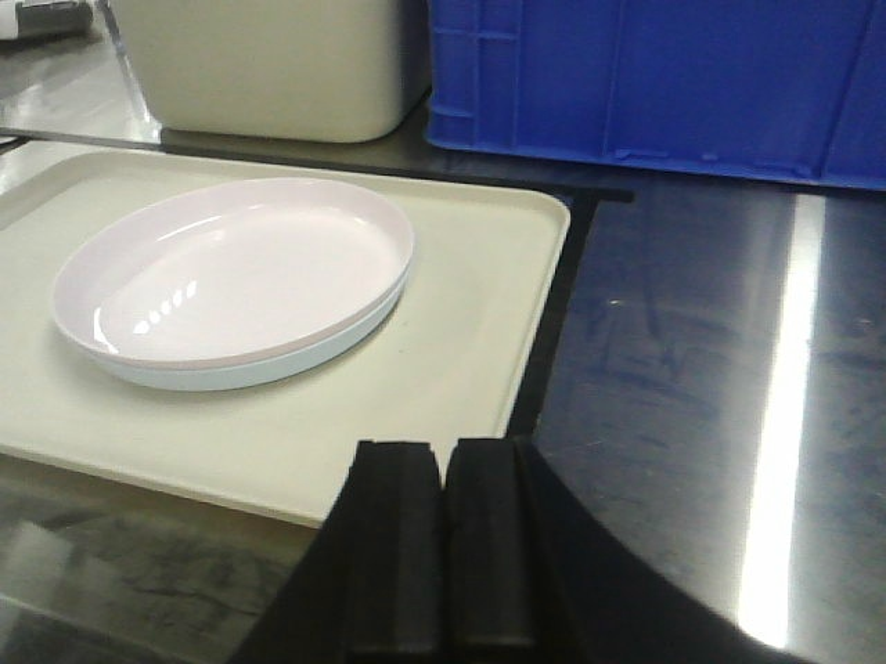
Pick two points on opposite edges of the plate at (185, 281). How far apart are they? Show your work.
True size: about 18.1 cm
Edge pixels: (52, 301), (413, 249)
Size in the image = sqrt((413 - 52)^2 + (301 - 249)^2) = 365 px
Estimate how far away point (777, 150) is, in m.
0.443
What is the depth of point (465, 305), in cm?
35.9
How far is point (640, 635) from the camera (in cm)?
6.6
